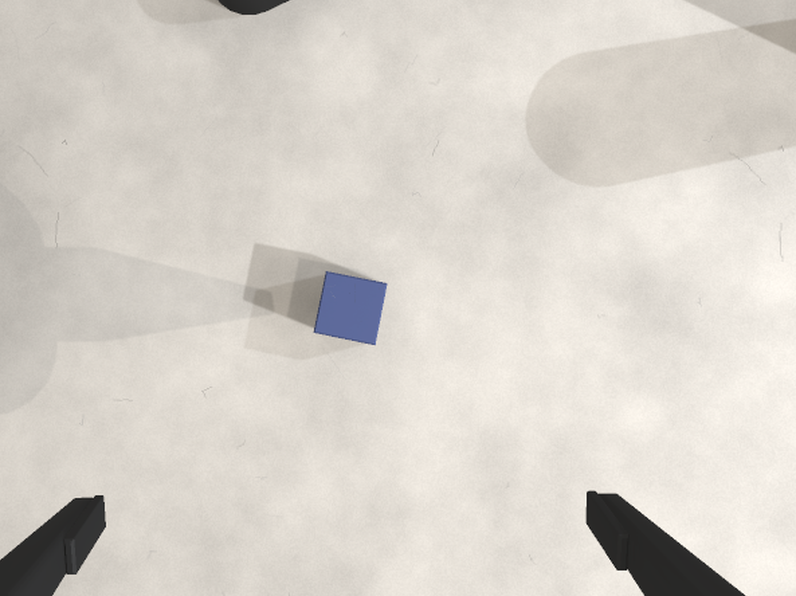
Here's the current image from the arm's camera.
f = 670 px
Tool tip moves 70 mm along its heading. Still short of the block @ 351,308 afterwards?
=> yes
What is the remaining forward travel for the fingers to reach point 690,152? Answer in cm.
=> Roughly 17.7 cm.
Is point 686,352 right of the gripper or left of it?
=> Hmm, right.
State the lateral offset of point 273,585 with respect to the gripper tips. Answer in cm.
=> It's 3.0 cm to the left.
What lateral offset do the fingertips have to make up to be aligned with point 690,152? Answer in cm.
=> Estimate: 15.6 cm to the right.
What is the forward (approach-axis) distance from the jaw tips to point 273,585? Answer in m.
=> Point 273,585 is 0.143 m ahead.
